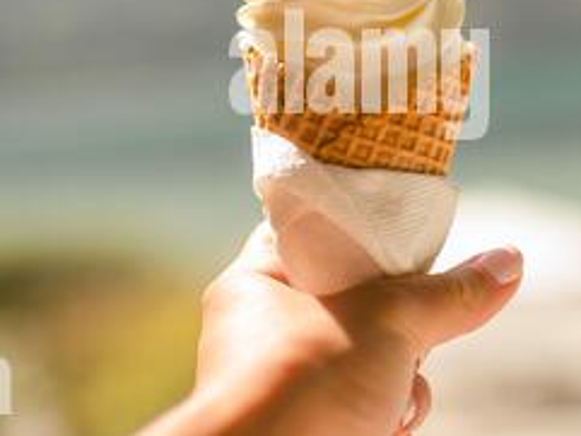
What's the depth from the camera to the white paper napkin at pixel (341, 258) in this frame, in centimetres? The depth is 52.1 centimetres.
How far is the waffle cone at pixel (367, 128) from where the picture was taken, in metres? 0.522 metres.
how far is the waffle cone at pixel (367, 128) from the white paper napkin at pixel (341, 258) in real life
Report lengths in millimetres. Roughly 38 millimetres in a straight line.
